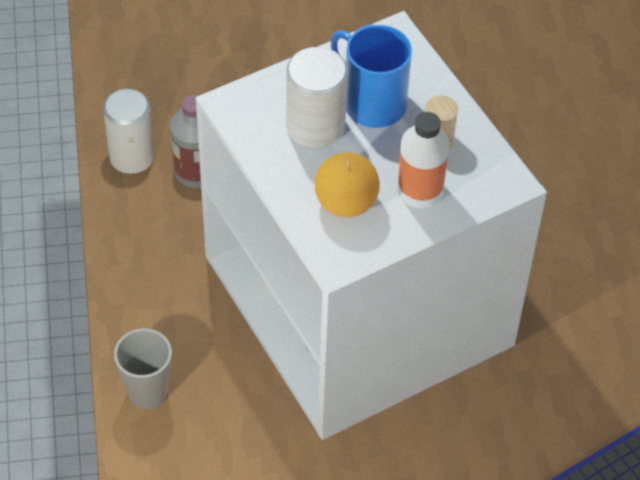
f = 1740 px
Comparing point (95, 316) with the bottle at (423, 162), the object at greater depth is point (95, 316).
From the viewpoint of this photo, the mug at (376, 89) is 2.11 metres away.
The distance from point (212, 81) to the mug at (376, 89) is 0.61 metres.
